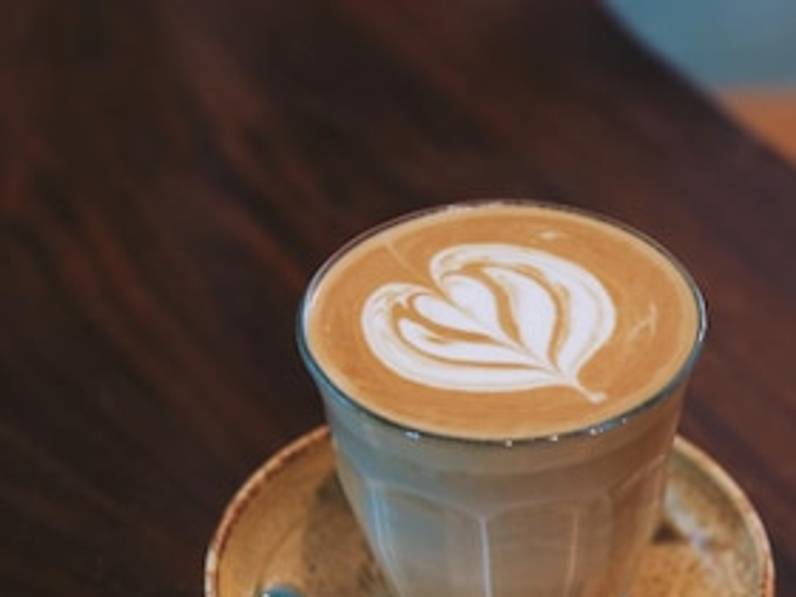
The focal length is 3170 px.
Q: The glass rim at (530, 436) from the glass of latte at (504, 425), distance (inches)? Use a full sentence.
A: As the crow flies, the glass rim at (530, 436) to the glass of latte at (504, 425) is 0.3 in.
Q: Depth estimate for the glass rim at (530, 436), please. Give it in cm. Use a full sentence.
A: The distance from the camera to the glass rim at (530, 436) is 62.5 cm.
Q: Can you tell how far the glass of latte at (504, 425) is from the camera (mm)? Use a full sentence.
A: The distance from the camera to the glass of latte at (504, 425) is 629 mm.
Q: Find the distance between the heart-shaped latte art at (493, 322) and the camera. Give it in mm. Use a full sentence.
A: The heart-shaped latte art at (493, 322) has a depth from the camera of 655 mm.
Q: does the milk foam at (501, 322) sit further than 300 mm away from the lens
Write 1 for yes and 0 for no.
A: 1
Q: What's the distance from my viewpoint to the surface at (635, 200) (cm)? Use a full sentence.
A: The camera sees the surface at (635, 200) at a depth of 83.3 cm.
